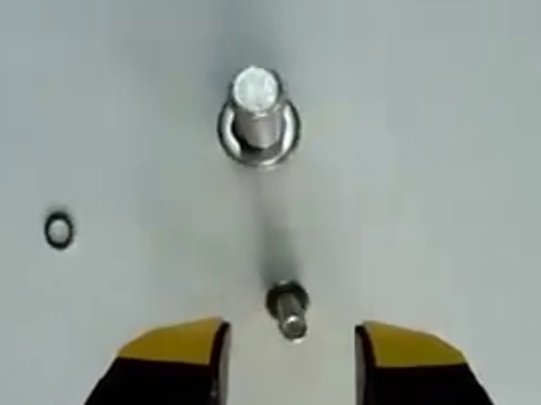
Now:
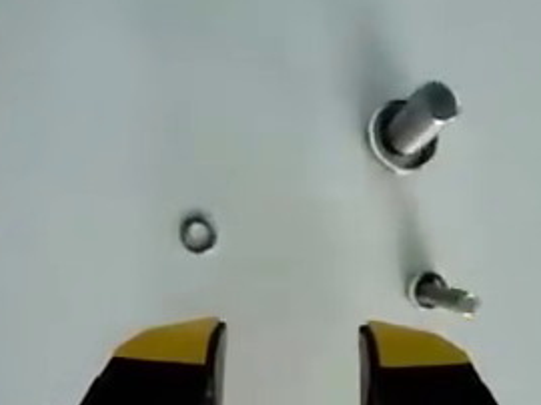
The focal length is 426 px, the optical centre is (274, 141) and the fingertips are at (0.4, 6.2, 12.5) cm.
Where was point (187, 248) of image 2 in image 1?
[51, 244]
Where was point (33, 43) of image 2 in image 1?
out of view
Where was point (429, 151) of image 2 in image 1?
[289, 147]
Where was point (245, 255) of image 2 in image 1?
[104, 253]
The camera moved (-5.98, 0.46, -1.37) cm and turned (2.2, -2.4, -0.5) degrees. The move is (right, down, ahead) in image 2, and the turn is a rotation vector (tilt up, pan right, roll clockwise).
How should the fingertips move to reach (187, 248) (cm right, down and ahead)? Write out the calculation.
In image 1: (51, 244)
Lens distortion: too large to triangulate
Depth ≈ 20.5 cm
Right of the camera ≈ -4.3 cm
Down from the camera ≈ 5.4 cm
From the fingertips = (right, down, depth) − fingertips = (-4.3, 5.4, 20.5) − (0.4, 6.2, 12.5) = (-4.7, -0.8, 8.0) cm
Between the fingers? no
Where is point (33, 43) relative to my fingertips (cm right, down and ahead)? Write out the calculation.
In image 1: out of view, so can't triangulate
Depth ≈ 23.7 cm
Right of the camera ≈ -15.5 cm
Down from the camera ≈ -6.3 cm
From the fingertips = (right, down, depth) − fingertips = (-15.5, -6.3, 23.7) − (0.4, 6.2, 12.5) = (-15.9, -12.5, 11.2) cm
Between the fingers? no
